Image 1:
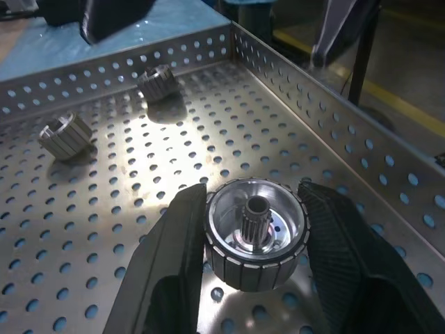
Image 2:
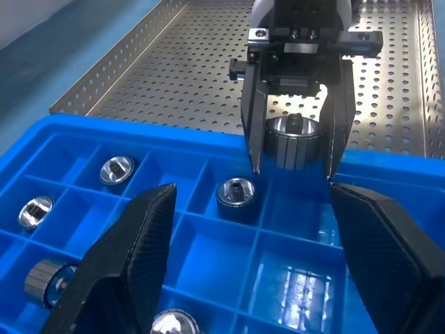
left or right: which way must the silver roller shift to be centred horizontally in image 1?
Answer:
right
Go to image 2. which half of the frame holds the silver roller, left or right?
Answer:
right
